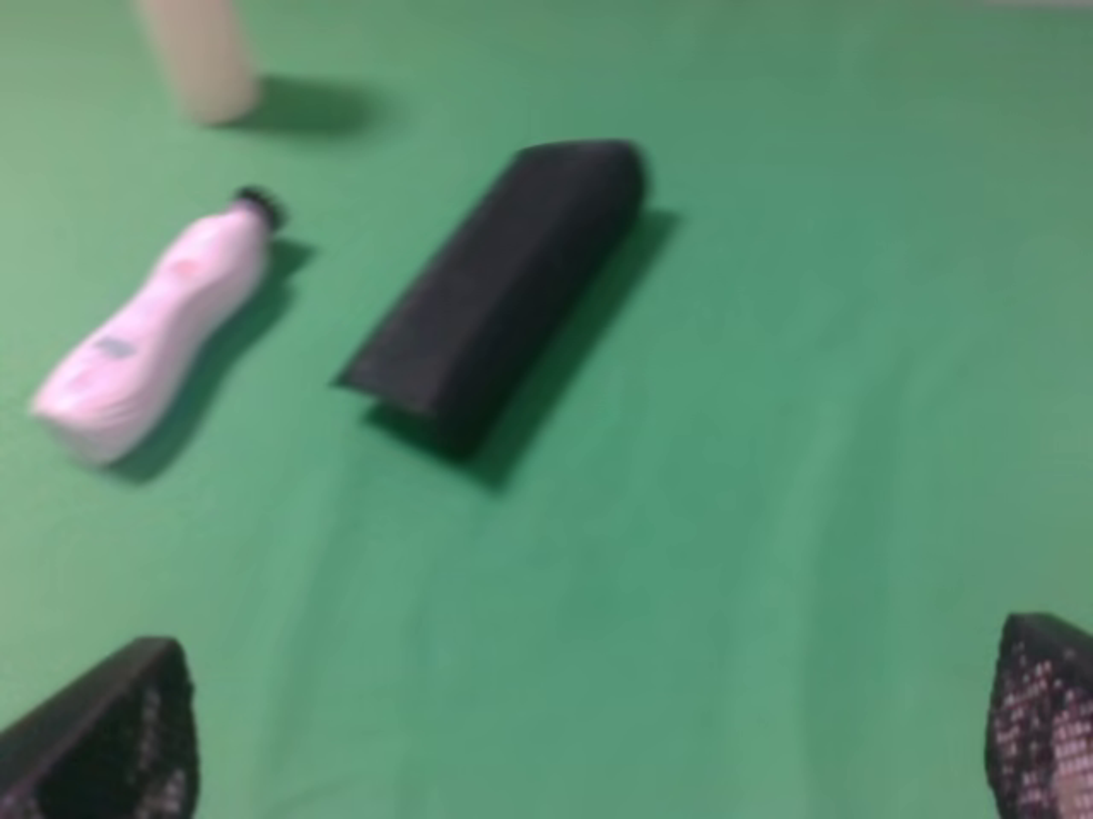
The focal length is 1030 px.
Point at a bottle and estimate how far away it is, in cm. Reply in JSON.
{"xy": [108, 393], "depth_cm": 42.6}
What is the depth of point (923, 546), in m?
0.399
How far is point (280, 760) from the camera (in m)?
0.364
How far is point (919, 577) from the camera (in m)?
0.391
